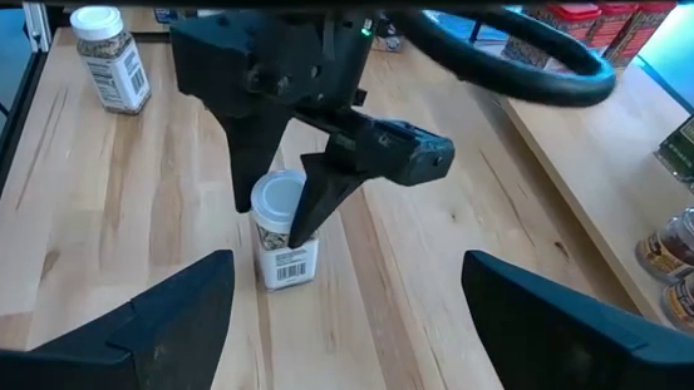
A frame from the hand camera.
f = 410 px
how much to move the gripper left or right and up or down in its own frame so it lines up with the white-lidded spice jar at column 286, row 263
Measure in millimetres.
Left: 31 mm, down: 99 mm.

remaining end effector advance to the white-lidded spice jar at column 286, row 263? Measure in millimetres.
175 mm.

